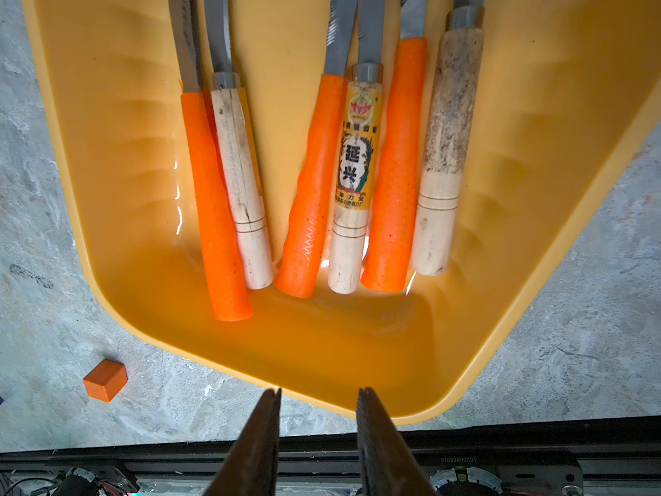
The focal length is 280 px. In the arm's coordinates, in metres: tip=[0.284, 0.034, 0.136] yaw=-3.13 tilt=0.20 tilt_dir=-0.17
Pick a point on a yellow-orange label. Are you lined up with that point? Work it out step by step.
Yellow-orange label: pixel (364, 94)
Spot straight below the gripper: (345, 259)
Gap right in the picture ≈ 0.005 m
Gap up in the picture ≈ 0.093 m
Picture right, in the arm's axes = (cos(yaw), sin(yaw)) = (cos(-3.13), sin(-3.13)) = (-1.000, -0.012)
Picture up, in the arm's axes = (-sin(yaw), cos(yaw)) = (0.012, -1.000)
Move = gap right · picture right + gap up · picture up = 0.005 · (-1.000, -0.012) + 0.093 · (0.012, -1.000) = (-0.004, -0.093) m
Goal = tip + move = (0.284, 0.034) + (-0.004, -0.093) = (0.280, -0.059) m
Distance to move = √((-0.004)² + (-0.093)²) = 0.093 m
Lined up (within 0.02 m)? 0.093 ≥ 0.02, so no
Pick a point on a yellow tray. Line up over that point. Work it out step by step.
Yellow tray: pixel (588, 67)
Spot straight below the gripper: (345, 259)
Gap right in the picture ≈ 0.098 m
Gap up in the picture ≈ 0.102 m
Picture right, in the arm's axes = (cos(yaw), sin(yaw)) = (cos(-3.13), sin(-3.13)) = (-1.000, -0.012)
Picture up, in the arm's axes = (-sin(yaw), cos(yaw)) = (0.012, -1.000)
Move = gap right · picture right + gap up · picture up = 0.098 · (-1.000, -0.012) + 0.102 · (0.012, -1.000) = (-0.097, -0.103) m
Goal = tip + move = (0.284, 0.034) + (-0.097, -0.103) = (0.187, -0.069) m
Distance to move = √((-0.097)² + (-0.103)²) = 0.141 m
Already lined up (within 0.02 m)? 0.141 ≥ 0.02, so no
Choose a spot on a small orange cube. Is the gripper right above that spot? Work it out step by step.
Small orange cube: pixel (105, 379)
Spot straight below the gripper: (345, 259)
Gap right in the picture ≈ -0.272 m
Gap up in the picture ≈ -0.184 m
Picture right, in the arm's axes = (cos(yaw), sin(yaw)) = (cos(-3.13), sin(-3.13)) = (-1.000, -0.012)
Picture up, in the arm's axes = (-sin(yaw), cos(yaw)) = (0.012, -1.000)
Move = gap right · picture right + gap up · picture up = -0.272 · (-1.000, -0.012) + (-0.184) · (0.012, -1.000) = (0.270, 0.187) m
Goal = tip + move = (0.284, 0.034) + (0.270, 0.187) = (0.554, 0.221) m
Distance to move = √(0.270² + 0.187²) = 0.328 m
Lined up (within 0.02 m)? 0.328 ≥ 0.02, so no
